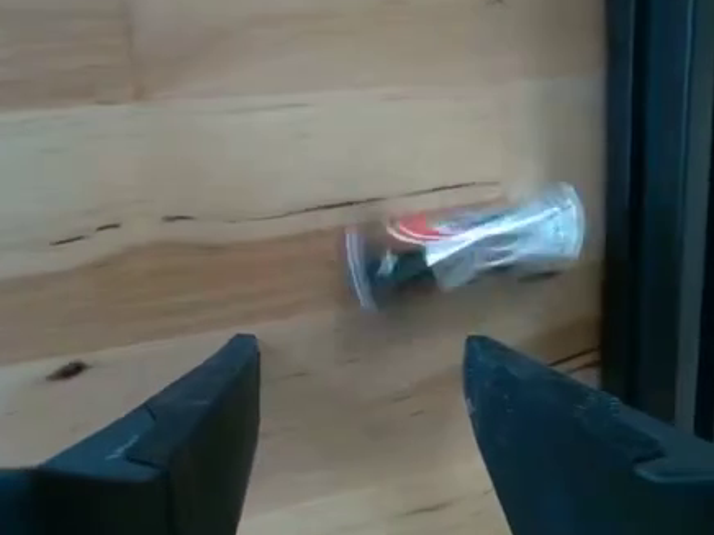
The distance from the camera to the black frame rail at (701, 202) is 0.123 m.
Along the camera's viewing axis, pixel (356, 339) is 0.116 m out.
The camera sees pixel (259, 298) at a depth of 0.107 m.
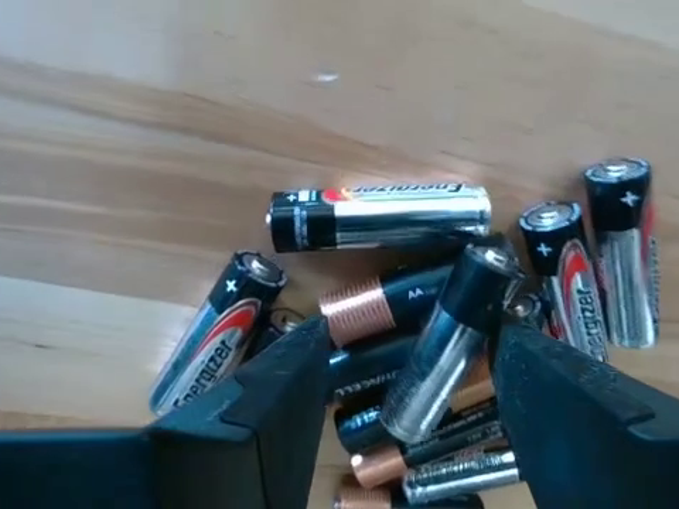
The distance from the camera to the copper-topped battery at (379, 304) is 0.111 m.
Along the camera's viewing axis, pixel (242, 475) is 0.054 m out.
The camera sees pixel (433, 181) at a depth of 0.110 m.
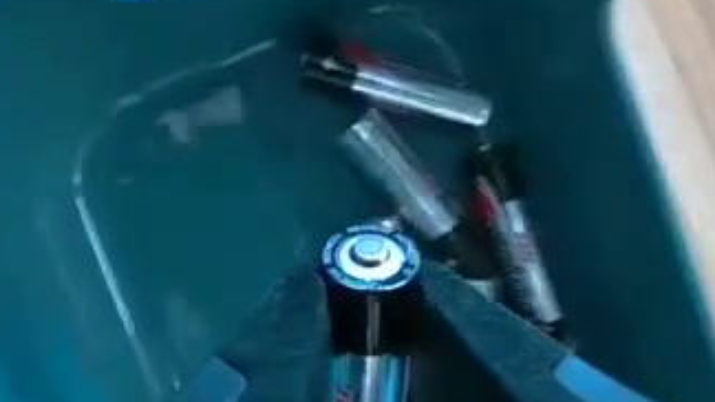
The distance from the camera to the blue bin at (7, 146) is 0.148 m.
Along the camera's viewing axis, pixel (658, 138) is 0.215 m out.
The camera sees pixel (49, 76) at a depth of 0.142 m.
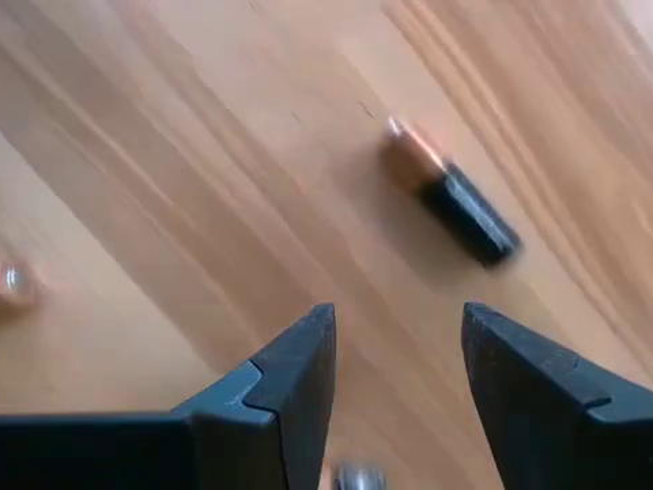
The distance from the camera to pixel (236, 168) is 0.129 m.
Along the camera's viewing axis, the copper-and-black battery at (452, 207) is 0.121 m out.
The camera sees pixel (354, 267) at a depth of 0.131 m.
